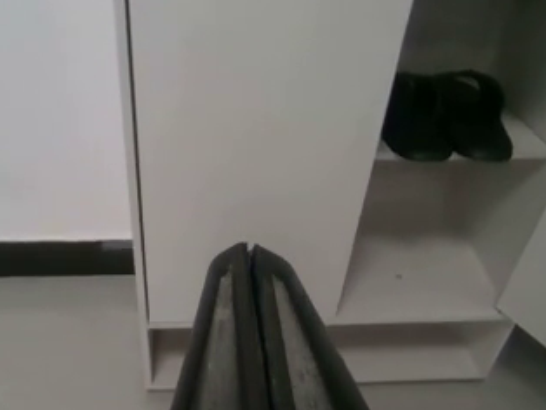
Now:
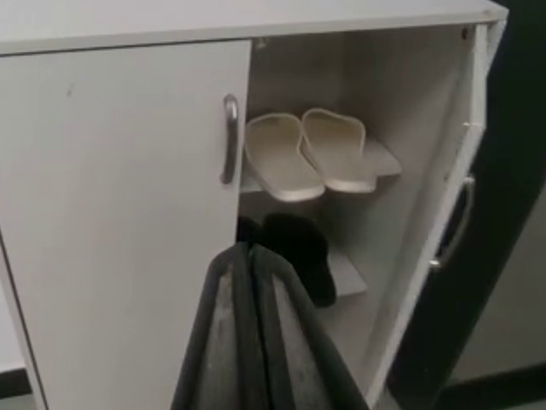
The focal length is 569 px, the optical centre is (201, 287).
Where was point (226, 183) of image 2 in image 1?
out of view
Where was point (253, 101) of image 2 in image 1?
out of view
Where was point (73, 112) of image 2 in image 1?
out of view
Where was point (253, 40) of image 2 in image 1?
out of view
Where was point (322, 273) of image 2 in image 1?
[496, 128]
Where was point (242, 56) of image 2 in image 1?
out of view
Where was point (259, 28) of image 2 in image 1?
out of view
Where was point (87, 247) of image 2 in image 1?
out of view
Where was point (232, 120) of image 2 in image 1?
out of view
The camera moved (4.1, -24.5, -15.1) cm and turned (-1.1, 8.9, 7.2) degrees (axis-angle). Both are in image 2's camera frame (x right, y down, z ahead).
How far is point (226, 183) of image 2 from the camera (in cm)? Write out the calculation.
In image 1: out of view, so can't triangulate
Depth: about 62.0 cm
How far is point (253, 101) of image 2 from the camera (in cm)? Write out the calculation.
In image 1: out of view, so can't triangulate
Depth: about 90.3 cm
